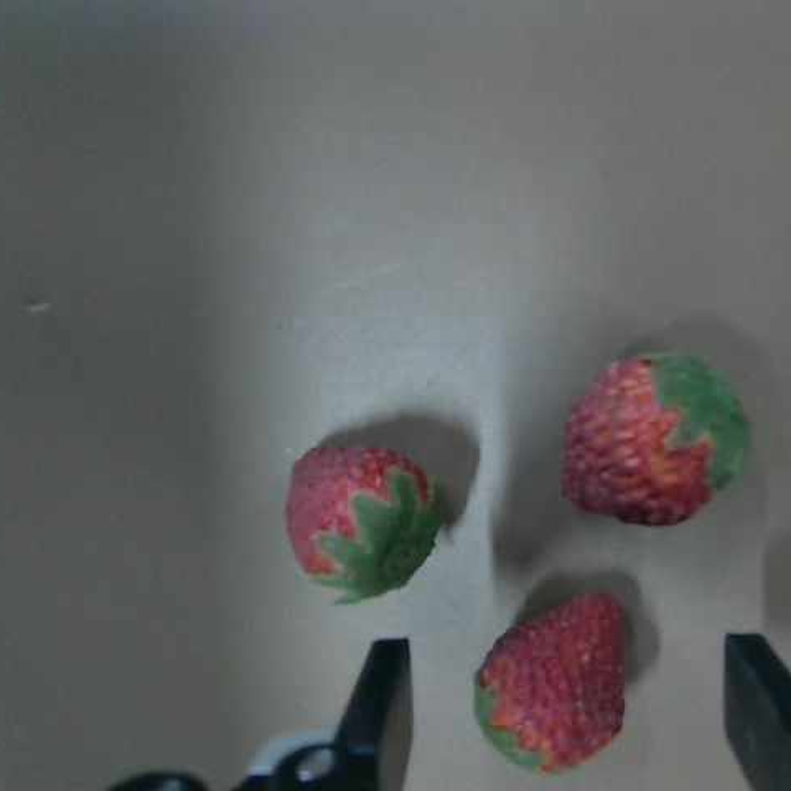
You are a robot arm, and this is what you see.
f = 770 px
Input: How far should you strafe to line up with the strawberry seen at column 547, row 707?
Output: Left: 0.4 centimetres
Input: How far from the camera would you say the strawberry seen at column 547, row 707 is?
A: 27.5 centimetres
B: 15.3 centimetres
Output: B
